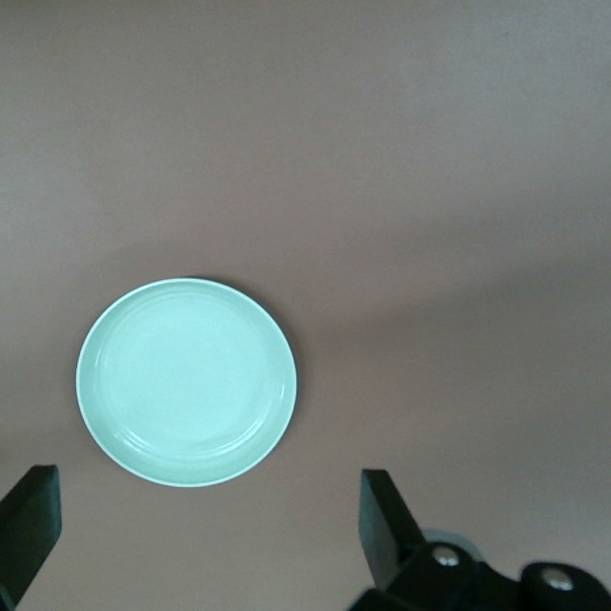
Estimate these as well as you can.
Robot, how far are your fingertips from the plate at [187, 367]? 324 mm
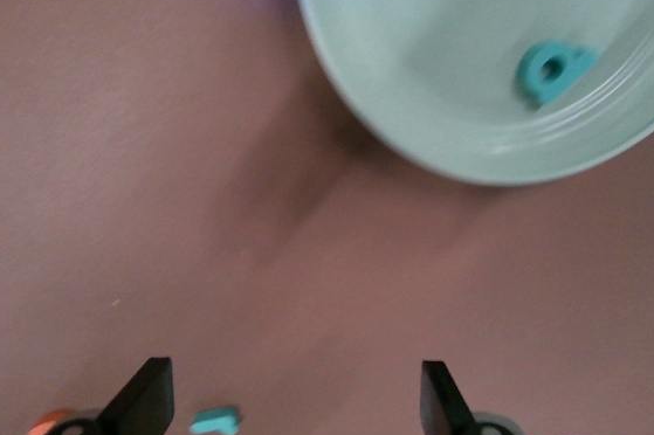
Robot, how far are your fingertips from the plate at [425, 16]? 157 mm
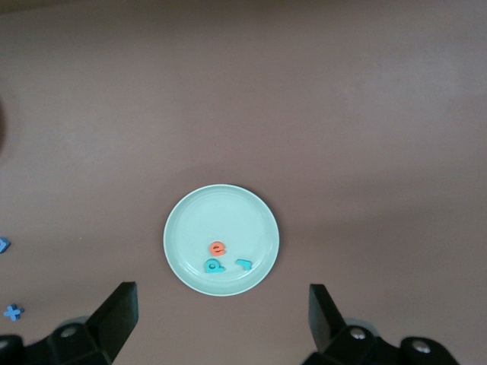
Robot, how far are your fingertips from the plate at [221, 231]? 365 mm
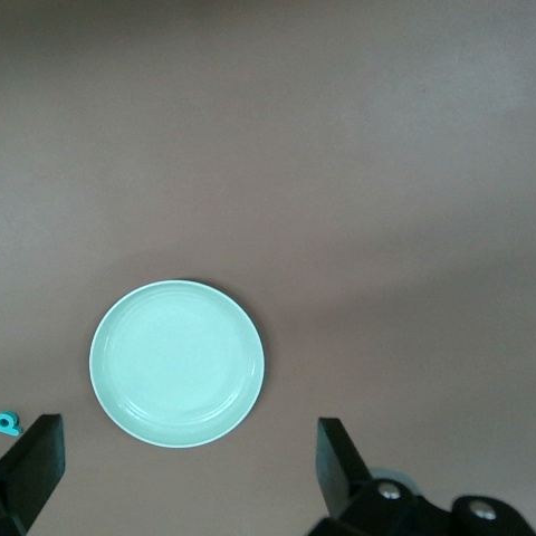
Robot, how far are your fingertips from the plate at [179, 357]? 353 mm
